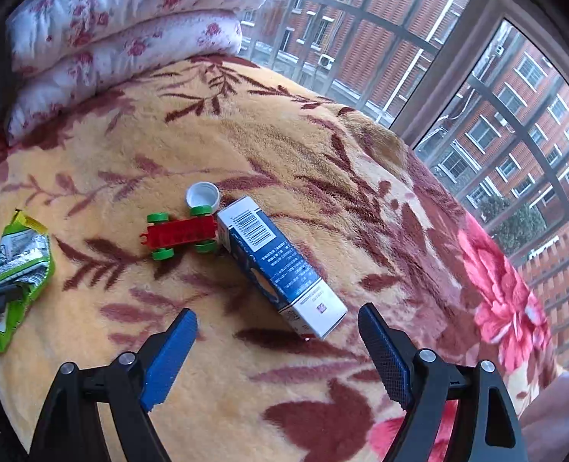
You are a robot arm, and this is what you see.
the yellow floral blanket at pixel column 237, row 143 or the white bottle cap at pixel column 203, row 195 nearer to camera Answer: The white bottle cap.
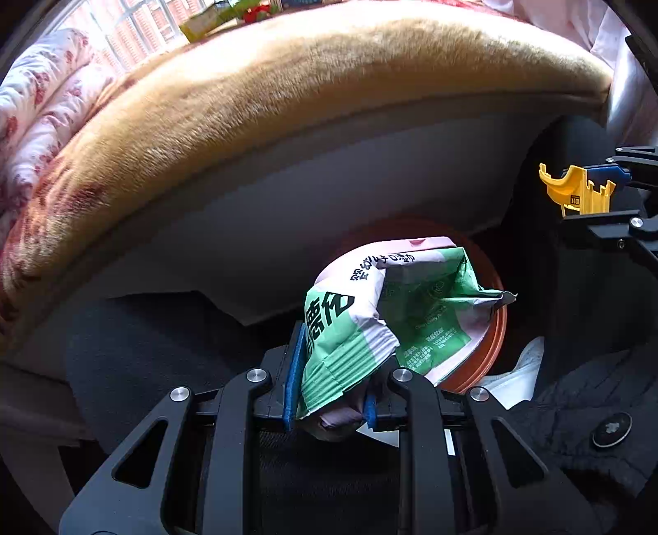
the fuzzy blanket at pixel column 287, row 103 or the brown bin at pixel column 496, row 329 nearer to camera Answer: The fuzzy blanket.
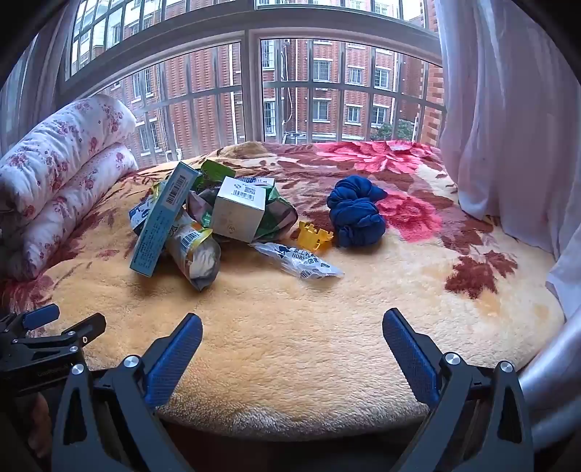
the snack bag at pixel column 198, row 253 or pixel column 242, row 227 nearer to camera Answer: The snack bag at pixel column 198, row 253.
